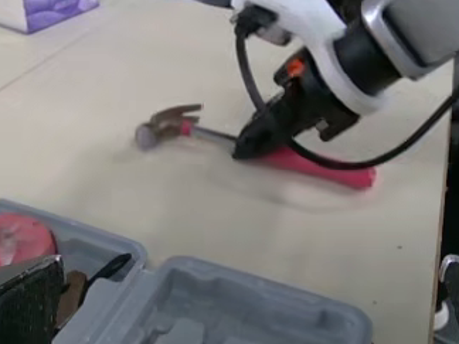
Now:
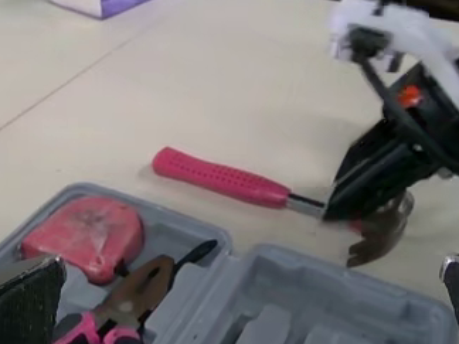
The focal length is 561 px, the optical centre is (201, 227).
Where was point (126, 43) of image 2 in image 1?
[52, 57]
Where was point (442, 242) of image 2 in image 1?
[363, 248]
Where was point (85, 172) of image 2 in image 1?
[0, 187]
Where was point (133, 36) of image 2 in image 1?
[60, 50]
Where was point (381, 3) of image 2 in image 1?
moved
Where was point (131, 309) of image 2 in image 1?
hidden
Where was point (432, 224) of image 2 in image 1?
[353, 230]
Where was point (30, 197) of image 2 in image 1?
out of view
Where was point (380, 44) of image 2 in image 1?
moved
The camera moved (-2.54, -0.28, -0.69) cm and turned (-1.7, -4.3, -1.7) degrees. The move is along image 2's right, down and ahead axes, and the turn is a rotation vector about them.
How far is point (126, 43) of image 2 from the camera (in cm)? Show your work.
In image 1: (52, 57)
Lens distortion: small
Without the rotation = (52, 57) rotated by (1.7, 4.3, 1.7) degrees = (100, 38)
Disparity in x = 100 - 126 = -26 px
Pixels from centre = 100 - 201 = -101 px
Depth = (focal length * move right - pixels from centre * move ahead) / disparity = (561 * (-2.54) - (-101) * (-0.69)) / (-26) = (-1424.94 - 69.69) / (-26) = -1494.63 / (-26) = 57.5 cm
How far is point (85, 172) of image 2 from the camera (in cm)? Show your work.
In image 1: (0, 187)
Lens distortion: small
Without the rotation = (0, 187) rotated by (1.7, 4.3, 1.7) degrees = (47, 166)
Disparity in x = 47 - 85 = -38 px
Pixels from centre = 47 - 201 = -154 px
Depth = (focal length * move right - pixels from centre * move ahead) / disparity = (561 * (-2.54) - (-154) * (-0.69)) / (-38) = (-1424.94 - 106.26) / (-38) = -1531.2 / (-38) = 40.3 cm
